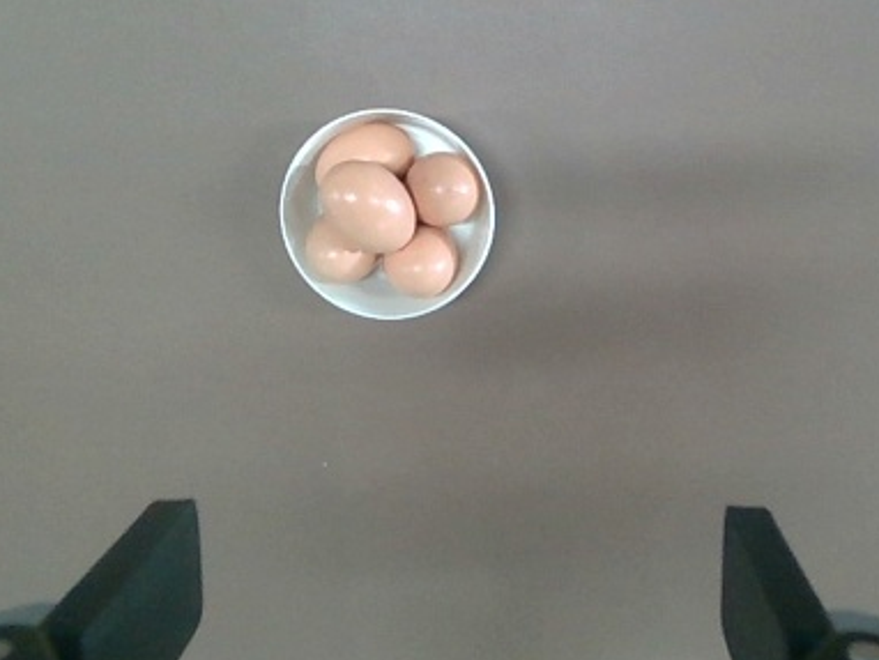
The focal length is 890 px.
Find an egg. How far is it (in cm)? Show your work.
Location: (364, 198)
Edge pixels: (331, 169), (405, 242)
Size in the image = sqrt((405 - 331)^2 + (242 - 169)^2) = 104 px
Physical size ≈ 5.6 cm
Depth = focal length * physical size / size in the image = 890 * 5.6 / 104 = 47.9 cm
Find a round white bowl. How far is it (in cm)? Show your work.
Location: (369, 297)
Edge pixels: (279, 213), (493, 213)
Size in the image = 493 - 279 = 214 px
Physical size ≈ 12.1 cm
Depth = focal length * physical size / size in the image = 890 * 12.1 / 214 = 50.3 cm
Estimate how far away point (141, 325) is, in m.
0.553
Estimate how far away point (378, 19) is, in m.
0.518
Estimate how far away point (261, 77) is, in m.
0.525
